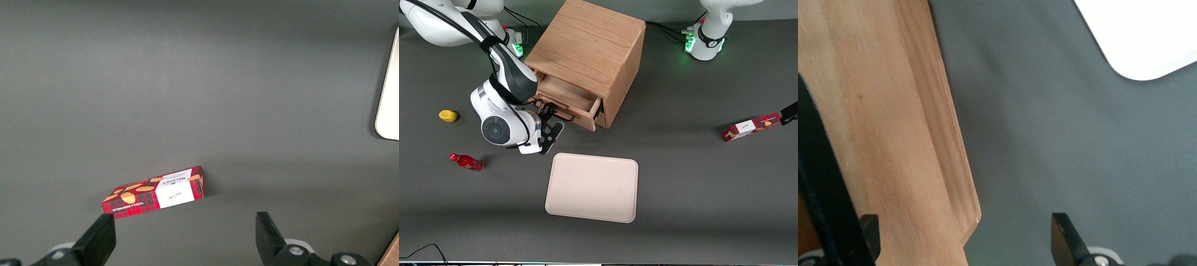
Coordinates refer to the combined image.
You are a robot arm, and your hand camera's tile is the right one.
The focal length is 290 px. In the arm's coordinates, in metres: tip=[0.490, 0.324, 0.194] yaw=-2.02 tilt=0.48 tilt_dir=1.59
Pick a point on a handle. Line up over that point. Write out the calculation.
Handle: pixel (805, 155)
Where the gripper would land: (1050, 106)
Offset right in the picture ≈ -0.016 m
Offset up in the picture ≈ 0.063 m (measured parallel to the ground, though from here the point appears below the landing spot)
Picture right, in the arm's axes = (cos(yaw), sin(yaw)) = (cos(-2.02), sin(-2.02)) = (-0.434, -0.901)
Picture up, in the arm's axes = (-sin(yaw), cos(yaw)) = (0.901, -0.434)
Move = offset right × picture right + offset up × picture up = -0.016 × (-0.434, -0.901) + 0.063 × (0.901, -0.434) = (0.064, -0.013) m
Target = tip + move = (0.490, 0.324) + (0.064, -0.013) = (0.554, 0.311) m
Distance to move = √(0.064² + (-0.013)²) = 0.065 m
Lined up before moving (within 0.02 m)? 0.065 ≥ 0.02, so no
